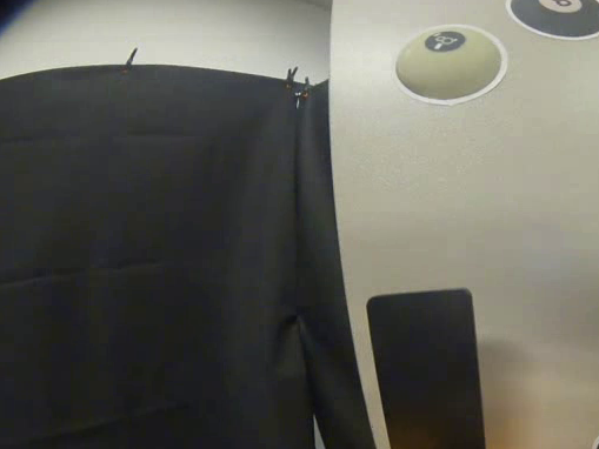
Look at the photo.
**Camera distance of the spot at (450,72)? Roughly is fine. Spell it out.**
fourteen centimetres

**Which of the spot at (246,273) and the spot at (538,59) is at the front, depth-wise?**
the spot at (538,59)

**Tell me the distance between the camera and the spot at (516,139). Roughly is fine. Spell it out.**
twelve centimetres

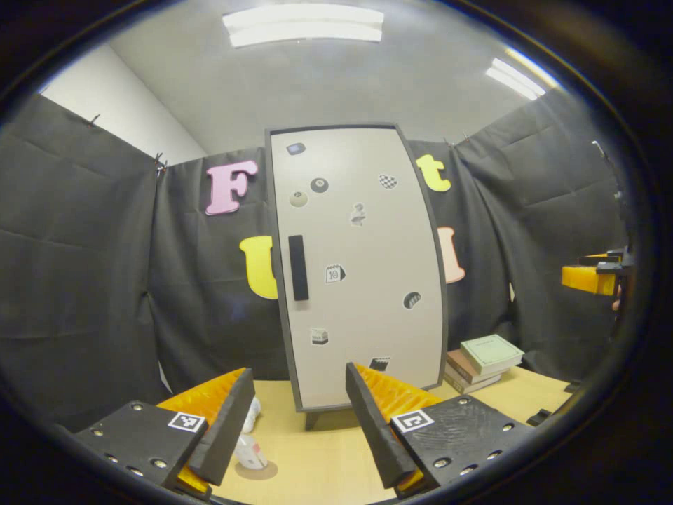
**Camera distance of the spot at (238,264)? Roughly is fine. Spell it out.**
seventy centimetres

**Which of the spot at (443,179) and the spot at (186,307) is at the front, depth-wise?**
the spot at (186,307)

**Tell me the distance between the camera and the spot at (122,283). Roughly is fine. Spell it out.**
fifty-four centimetres

